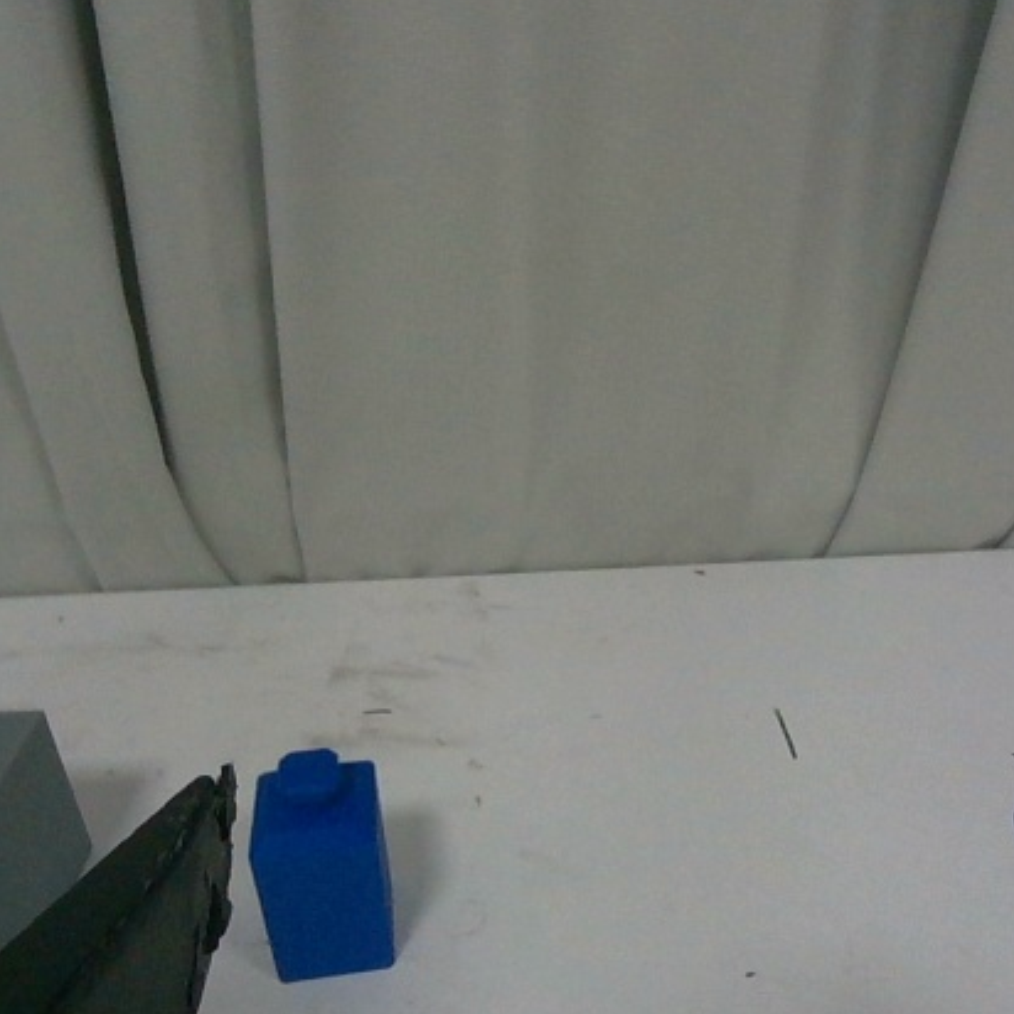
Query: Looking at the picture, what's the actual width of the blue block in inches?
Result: 1.9 in
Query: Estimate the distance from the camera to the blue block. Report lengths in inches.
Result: 13.7 in
